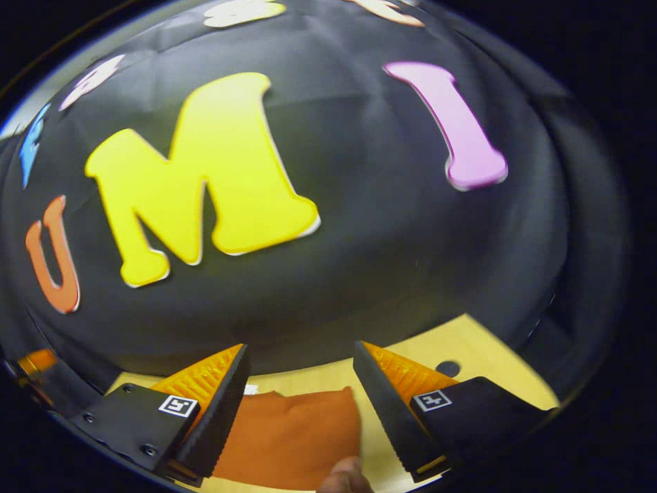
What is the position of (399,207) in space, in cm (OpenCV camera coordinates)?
(11.7, -7.2, 35.2)

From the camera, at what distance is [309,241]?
35.1cm

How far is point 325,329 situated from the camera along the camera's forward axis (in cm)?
43.2

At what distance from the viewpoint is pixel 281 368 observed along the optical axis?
1.501ft

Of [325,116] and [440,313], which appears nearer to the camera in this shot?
[325,116]

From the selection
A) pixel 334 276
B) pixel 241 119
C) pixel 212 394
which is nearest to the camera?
pixel 212 394

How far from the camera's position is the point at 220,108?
25.2 centimetres

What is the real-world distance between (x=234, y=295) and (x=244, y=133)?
308mm

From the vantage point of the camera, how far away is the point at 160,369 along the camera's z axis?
0.382 metres

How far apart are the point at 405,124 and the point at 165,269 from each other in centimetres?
49.5

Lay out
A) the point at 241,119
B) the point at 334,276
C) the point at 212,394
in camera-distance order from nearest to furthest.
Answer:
the point at 212,394 < the point at 241,119 < the point at 334,276

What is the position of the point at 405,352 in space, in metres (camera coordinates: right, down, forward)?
(0.185, 0.269, 0.436)

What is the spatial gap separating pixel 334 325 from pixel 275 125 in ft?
1.396

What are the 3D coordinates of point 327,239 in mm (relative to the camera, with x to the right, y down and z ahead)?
(-2, -13, 356)

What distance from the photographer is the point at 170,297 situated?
336 mm

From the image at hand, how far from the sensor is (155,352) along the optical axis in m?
0.358

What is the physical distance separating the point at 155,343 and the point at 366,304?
489 mm

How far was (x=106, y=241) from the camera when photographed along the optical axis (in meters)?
0.282

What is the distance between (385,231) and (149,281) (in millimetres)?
449

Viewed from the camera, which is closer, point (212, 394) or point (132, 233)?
point (212, 394)

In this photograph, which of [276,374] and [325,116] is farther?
[276,374]

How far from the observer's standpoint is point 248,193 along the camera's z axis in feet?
1.021

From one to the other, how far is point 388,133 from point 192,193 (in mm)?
326
